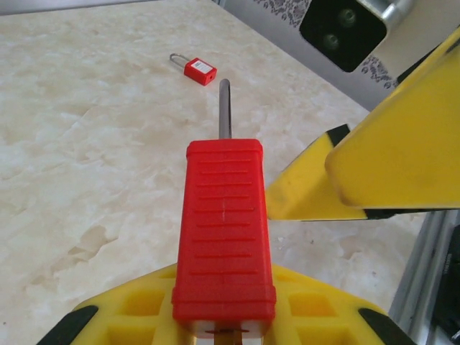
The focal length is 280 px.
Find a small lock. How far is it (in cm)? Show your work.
Pixel: (195, 67)
Opposite edges: (186, 76), (197, 57)
Span in pixels = √((197 − 186)² + (76 − 57)²) = 22 px
Real span ≈ 4.1 cm
Distance from the camera = focal length × real span ÷ span in pixels = 280 × 4.1 ÷ 22 = 52.2 cm
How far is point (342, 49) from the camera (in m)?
0.152
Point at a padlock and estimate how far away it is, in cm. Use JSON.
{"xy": [223, 228], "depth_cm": 6.2}
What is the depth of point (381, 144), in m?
0.065
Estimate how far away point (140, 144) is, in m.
0.373
